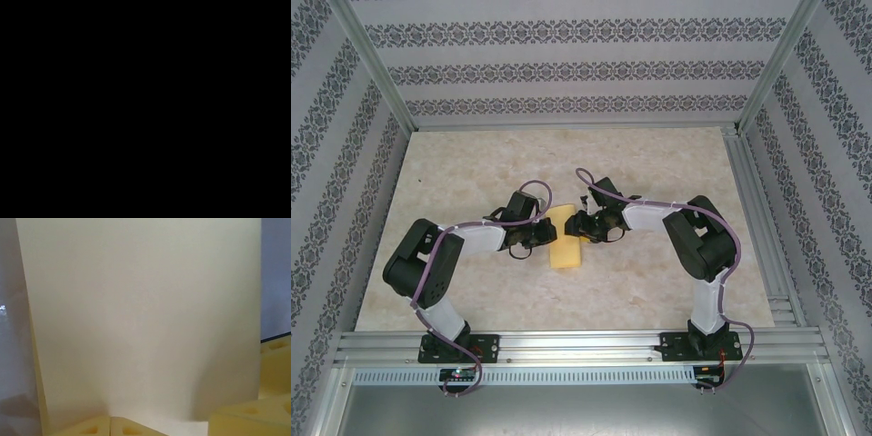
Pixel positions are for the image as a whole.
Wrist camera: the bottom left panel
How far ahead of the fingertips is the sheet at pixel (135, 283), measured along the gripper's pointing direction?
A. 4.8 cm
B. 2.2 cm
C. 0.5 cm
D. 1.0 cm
B
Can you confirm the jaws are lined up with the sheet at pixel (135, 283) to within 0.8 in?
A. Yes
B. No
B
